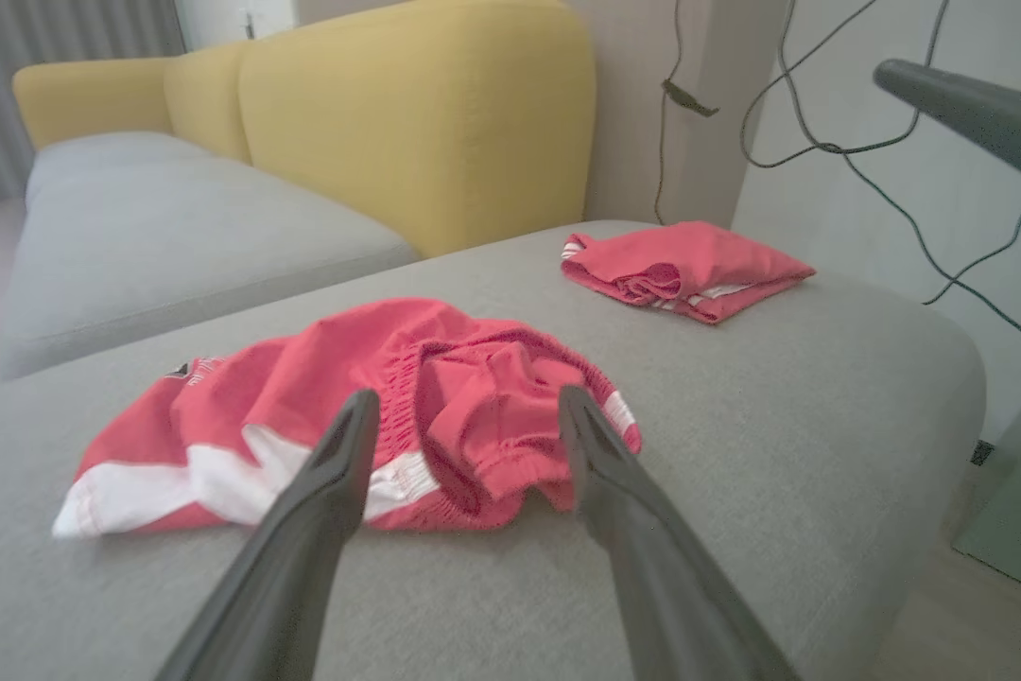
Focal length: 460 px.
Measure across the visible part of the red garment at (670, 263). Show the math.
Real size ~ 21.8 cm
Endpoints: (568, 239), (780, 290)
Size in pixels = sqrt((780 - 568)**2 + (290 - 239)**2) = 218 px
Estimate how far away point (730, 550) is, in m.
0.23
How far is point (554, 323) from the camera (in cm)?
38.8
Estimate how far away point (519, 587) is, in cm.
20.6
